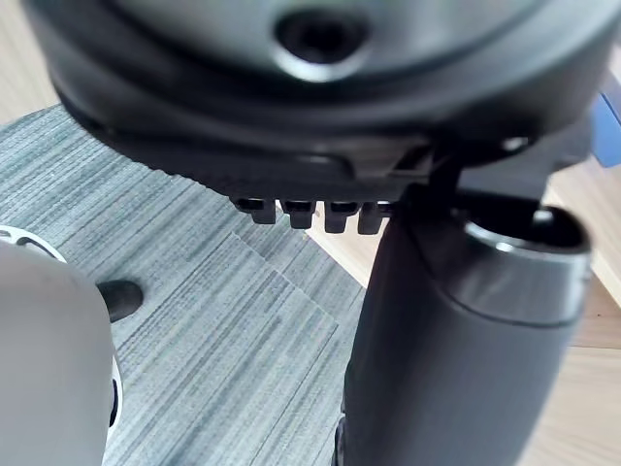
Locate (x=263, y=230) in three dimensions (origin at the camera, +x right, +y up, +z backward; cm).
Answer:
(-13.4, 3.9, -64.7)

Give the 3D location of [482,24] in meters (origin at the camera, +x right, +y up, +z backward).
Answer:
(0.019, 0.027, -0.035)

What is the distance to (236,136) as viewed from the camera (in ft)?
0.155

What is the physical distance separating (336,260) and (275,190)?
0.645m

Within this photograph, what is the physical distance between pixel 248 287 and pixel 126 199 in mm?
282

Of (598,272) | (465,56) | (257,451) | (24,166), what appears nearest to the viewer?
(465,56)

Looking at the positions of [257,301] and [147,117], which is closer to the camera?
[147,117]

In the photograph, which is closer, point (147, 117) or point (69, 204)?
point (147, 117)

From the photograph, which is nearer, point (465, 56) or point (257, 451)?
point (465, 56)

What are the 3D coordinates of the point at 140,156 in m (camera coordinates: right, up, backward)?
(-0.034, 0.017, -0.054)

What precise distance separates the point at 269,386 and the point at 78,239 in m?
0.448

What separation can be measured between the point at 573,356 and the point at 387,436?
576mm

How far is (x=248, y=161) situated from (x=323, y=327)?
657 millimetres

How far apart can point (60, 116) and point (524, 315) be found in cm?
73.0

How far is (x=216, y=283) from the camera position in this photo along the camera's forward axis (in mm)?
587

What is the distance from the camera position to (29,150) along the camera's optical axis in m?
0.487

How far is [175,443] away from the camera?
0.519m

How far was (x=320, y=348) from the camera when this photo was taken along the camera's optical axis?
2.190 feet

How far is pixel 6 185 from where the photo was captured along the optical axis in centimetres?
46.6

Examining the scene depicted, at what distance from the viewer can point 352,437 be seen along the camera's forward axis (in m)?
0.070

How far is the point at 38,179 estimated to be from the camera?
0.488 m

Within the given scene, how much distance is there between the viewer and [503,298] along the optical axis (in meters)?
0.040

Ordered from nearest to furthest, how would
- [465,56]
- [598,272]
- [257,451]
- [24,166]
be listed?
1. [465,56]
2. [598,272]
3. [24,166]
4. [257,451]
